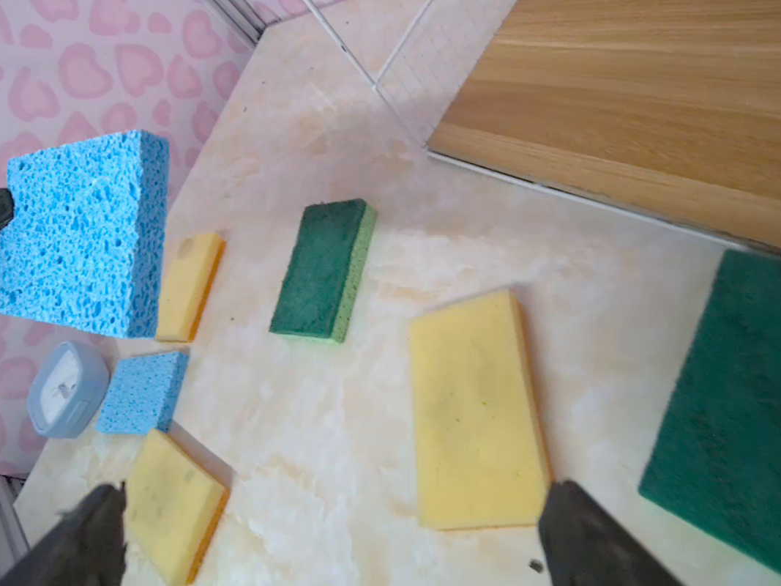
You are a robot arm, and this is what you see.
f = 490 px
Sliding the yellow sponge @ x=484, y=468 over to the blue sponge @ x=83, y=236 would move it in the image in this vertical direction: up.
Since the yellow sponge @ x=484, y=468 won't move, the blue sponge @ x=83, y=236 must go to the right in the image to meet it.
